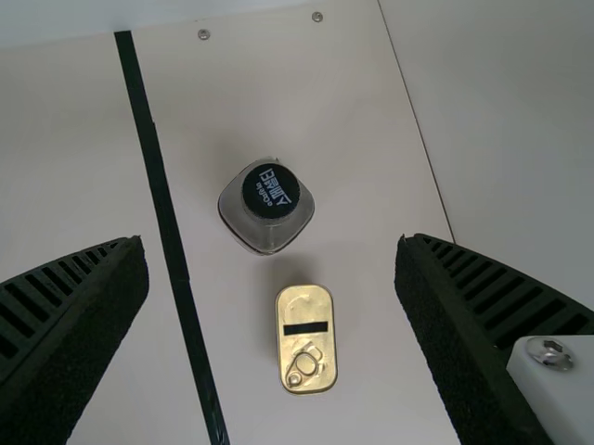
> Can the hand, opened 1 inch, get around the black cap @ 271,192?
no
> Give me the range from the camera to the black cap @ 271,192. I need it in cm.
Its depth is about 24.1 centimetres.
